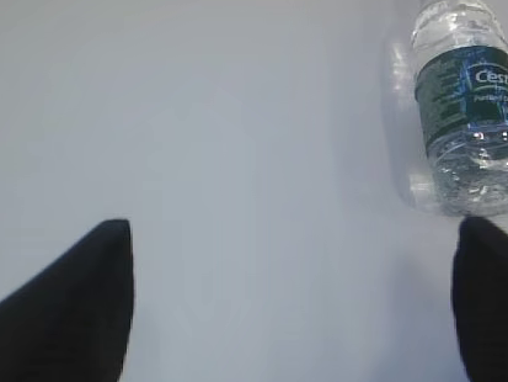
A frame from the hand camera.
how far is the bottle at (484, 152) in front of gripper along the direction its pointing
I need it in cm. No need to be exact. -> 19 centimetres from the fingertips.
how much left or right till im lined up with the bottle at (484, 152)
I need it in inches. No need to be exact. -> It comes to 4 inches right.
